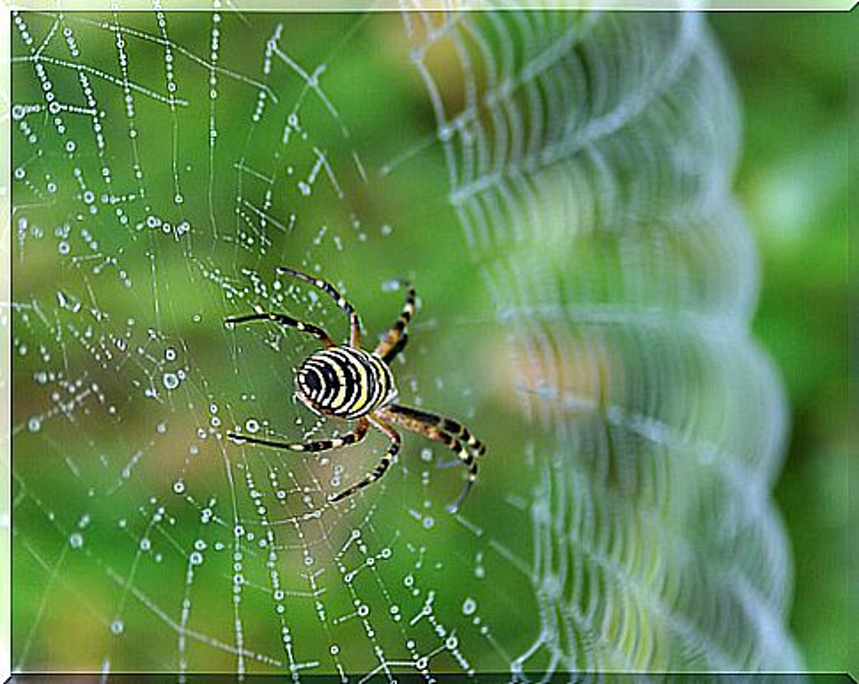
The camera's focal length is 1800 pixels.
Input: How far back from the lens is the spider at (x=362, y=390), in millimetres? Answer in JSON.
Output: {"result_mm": 225}
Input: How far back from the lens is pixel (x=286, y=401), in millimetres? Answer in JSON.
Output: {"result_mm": 231}
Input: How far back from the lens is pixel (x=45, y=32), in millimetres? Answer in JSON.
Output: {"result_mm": 251}
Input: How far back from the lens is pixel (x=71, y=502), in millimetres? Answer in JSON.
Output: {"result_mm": 311}
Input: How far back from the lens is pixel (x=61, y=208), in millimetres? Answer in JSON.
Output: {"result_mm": 252}
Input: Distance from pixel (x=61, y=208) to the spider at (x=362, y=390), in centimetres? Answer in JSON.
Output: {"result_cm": 5.7}
